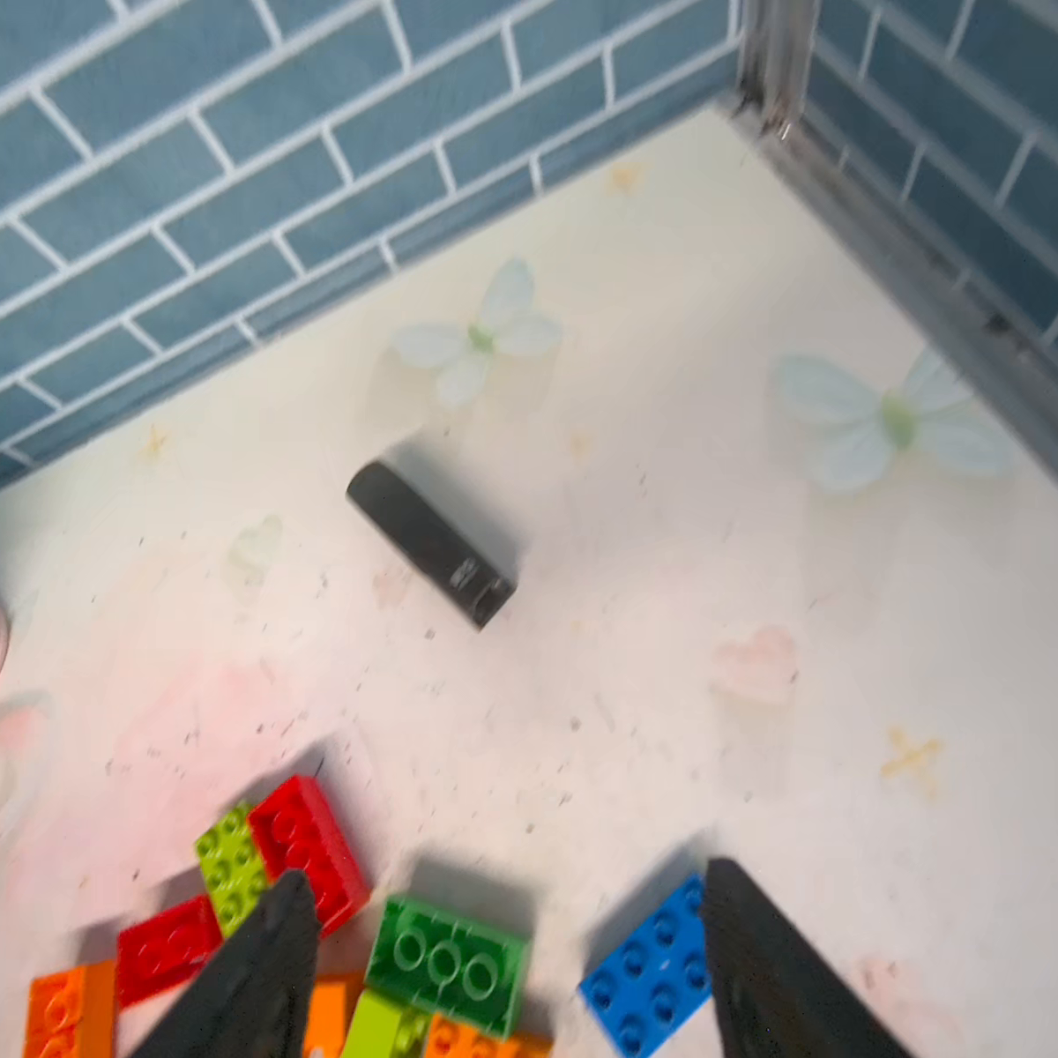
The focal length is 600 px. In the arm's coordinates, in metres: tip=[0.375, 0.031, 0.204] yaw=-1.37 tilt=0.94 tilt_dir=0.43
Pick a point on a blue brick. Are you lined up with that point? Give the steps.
Blue brick: pixel (648, 971)
Spot straight below the gripper: (625, 867)
Error right in the image: about 0.007 m
Error up in the image: about -0.034 m
Image right, in the arm's axes = (cos(yaw), sin(yaw)) = (cos(-1.37), sin(-1.37)) = (0.199, -0.980)
Image up, in the arm's axes = (-sin(yaw), cos(yaw)) = (0.980, 0.199)
Move = error right * image right + error up * image up = 0.007 * (0.199, -0.980) + (-0.034) * (0.980, 0.199) = (-0.032, -0.014) m
New position = tip + move = (0.375, 0.031) + (-0.032, -0.014) = (0.343, 0.017) m
Distance to move = sqrt((-0.032)^2 + (-0.014)^2) = 0.035 m
Lined up (within 0.02 m)? 0.035 >= 0.02, so no
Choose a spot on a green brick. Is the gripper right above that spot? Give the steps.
Green brick: pixel (450, 958)
Spot straight below the gripper: (625, 867)
Error right in the image: about -0.074 m
Error up in the image: about -0.033 m
Image right, in the arm's axes = (cos(yaw), sin(yaw)) = (cos(-1.37), sin(-1.37)) = (0.199, -0.980)
Image up, in the arm's axes = (-sin(yaw), cos(yaw)) = (0.980, 0.199)
Move = error right * image right + error up * image up = -0.074 * (0.199, -0.980) + (-0.033) * (0.980, 0.199) = (-0.047, 0.066) m
New position = tip + move = (0.375, 0.031) + (-0.047, 0.066) = (0.328, 0.097) m
Distance to move = sqrt((-0.047)^2 + 0.066^2) = 0.081 m
Lined up (within 0.02 m)? 0.081 >= 0.02, so no
